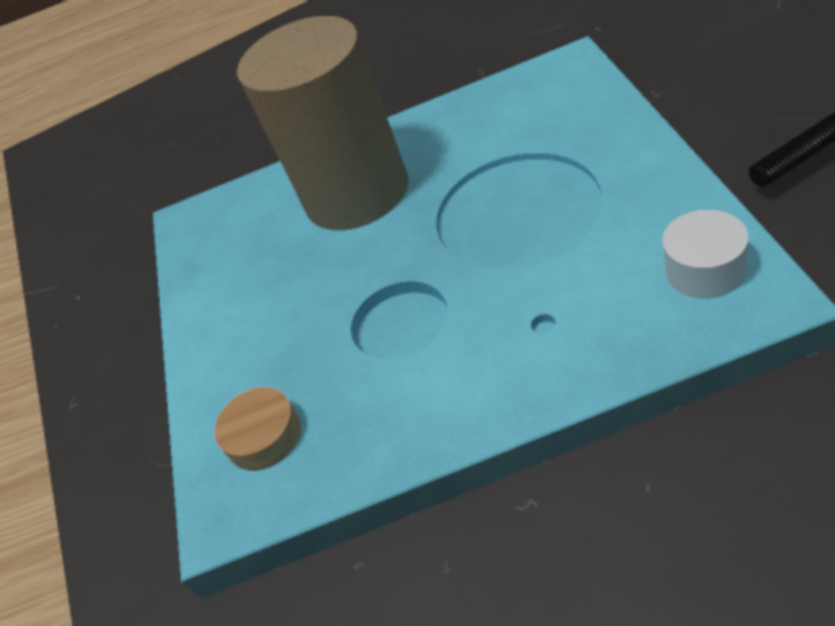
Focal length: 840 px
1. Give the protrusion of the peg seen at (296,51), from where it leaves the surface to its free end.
5.9 cm
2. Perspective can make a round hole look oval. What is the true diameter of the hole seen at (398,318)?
3.1 cm
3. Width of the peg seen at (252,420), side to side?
2.3 cm
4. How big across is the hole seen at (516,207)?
5.5 cm
